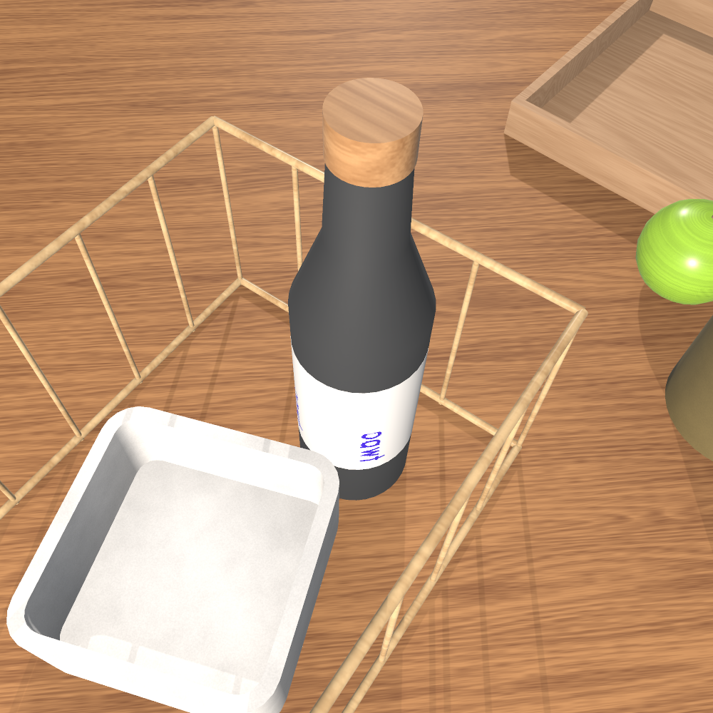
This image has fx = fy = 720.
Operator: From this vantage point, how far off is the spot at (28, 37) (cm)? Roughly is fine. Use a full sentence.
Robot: From the lens, the spot at (28, 37) is about 61 centimetres away.
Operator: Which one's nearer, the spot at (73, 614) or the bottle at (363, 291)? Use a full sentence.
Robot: Of the two, the spot at (73, 614) and the bottle at (363, 291), the one nearest the camera is the bottle at (363, 291).
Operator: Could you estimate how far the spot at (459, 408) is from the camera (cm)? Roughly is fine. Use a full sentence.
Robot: Looking through the camera, the spot at (459, 408) is about 42 centimetres away.
